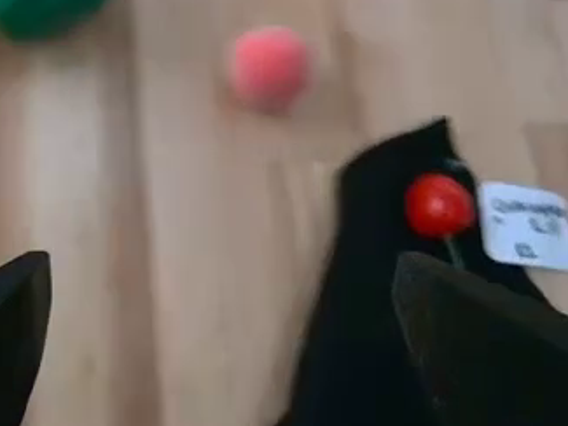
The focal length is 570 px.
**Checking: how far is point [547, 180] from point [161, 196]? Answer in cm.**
18.3 cm

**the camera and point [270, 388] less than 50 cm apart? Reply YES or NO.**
YES

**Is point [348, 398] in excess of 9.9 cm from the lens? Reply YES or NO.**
YES

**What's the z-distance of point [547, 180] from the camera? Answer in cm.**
28.6 cm

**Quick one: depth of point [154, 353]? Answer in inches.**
7.6 in

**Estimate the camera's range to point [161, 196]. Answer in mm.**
211 mm

